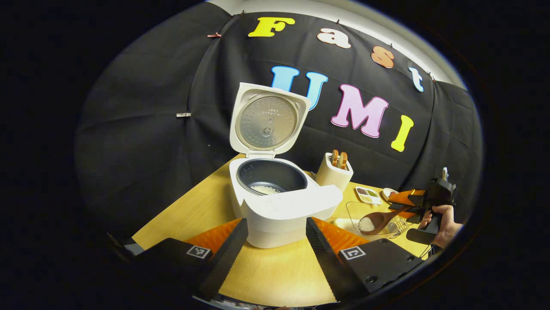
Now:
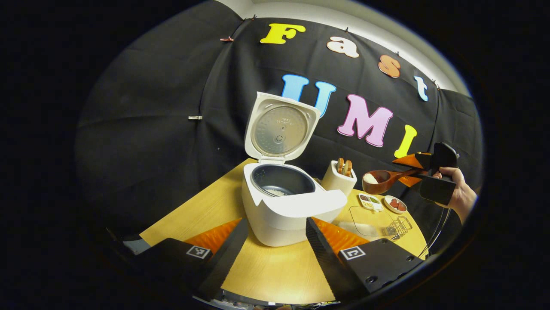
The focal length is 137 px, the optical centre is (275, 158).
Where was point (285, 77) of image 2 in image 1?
[274, 69]
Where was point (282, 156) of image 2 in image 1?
[272, 149]
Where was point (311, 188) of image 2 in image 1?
[303, 184]
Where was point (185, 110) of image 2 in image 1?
[173, 108]
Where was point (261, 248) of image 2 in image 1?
[252, 250]
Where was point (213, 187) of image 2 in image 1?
[202, 185]
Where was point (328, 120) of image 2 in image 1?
[320, 111]
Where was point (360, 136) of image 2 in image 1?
[355, 126]
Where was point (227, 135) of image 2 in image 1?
[217, 131]
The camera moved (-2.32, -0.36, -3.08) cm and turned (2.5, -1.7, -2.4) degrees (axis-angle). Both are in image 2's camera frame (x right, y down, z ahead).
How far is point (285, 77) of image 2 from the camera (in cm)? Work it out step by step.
In image 1: (274, 69)
Lens distortion: too large to triangulate
Depth by eye ≈ 69.6 cm
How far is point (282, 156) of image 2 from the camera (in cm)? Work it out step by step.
In image 1: (272, 149)
Lens distortion: small
With the camera's turn undone = (272, 149) rotated by (-2.5, 1.7, 2.4) degrees = (276, 155)
Disparity in x = 276 − 282 = -6 px, too small to triangulate
Depth by eye ≈ 51.0 cm
